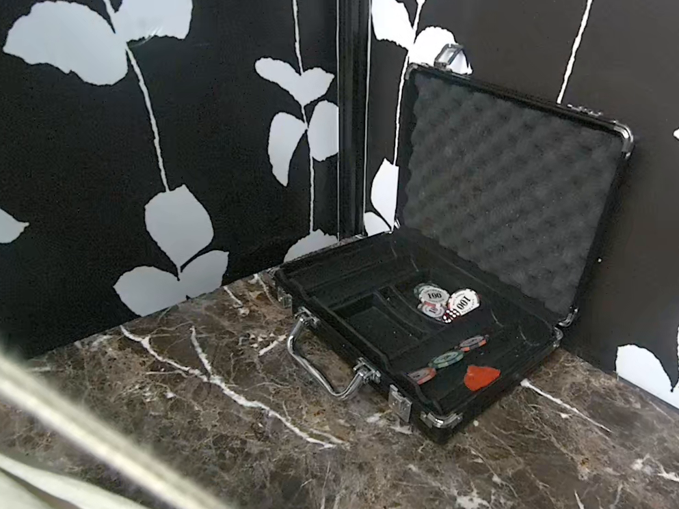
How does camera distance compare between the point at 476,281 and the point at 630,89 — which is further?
the point at 476,281

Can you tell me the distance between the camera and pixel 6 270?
53.0 cm

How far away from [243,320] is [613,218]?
423 millimetres

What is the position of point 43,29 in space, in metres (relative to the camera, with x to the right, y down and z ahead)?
(-0.249, -0.179, 0.486)

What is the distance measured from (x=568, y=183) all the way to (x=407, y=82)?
0.270 m

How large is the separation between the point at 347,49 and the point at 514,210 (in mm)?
319

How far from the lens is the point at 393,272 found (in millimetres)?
570

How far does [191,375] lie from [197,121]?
0.935 ft

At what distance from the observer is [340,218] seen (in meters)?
0.782

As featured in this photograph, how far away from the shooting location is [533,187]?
1.649 ft

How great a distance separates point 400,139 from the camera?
26.96 inches

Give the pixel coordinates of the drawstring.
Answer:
(67, 411)

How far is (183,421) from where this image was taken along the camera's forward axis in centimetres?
40.4

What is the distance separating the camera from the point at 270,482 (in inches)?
13.98

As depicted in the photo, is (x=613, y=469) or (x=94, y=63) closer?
(x=613, y=469)

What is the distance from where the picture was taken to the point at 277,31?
0.610m

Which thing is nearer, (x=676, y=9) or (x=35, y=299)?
(x=676, y=9)

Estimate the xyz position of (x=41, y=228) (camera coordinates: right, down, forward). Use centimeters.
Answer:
(-28.9, -1.9, 53.6)

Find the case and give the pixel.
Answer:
[349, 304]
